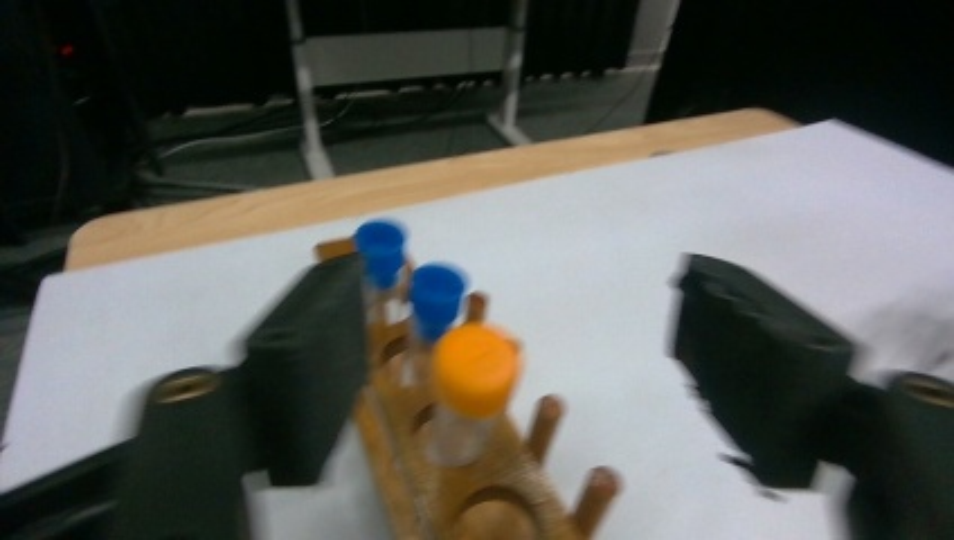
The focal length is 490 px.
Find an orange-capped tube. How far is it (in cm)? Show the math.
Location: (475, 372)
Edges: (438, 393), (507, 397)
Span in pixels = sqrt((507 - 438)^2 + (397 - 393)^2) = 69 px
Actual span ≈ 1.7 cm
Distance from the camera = focal length * actual span / span in pixels = 490 * 1.7 / 69 = 12.1 cm
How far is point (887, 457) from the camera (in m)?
0.055
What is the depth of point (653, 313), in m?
0.317
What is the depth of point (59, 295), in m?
0.294
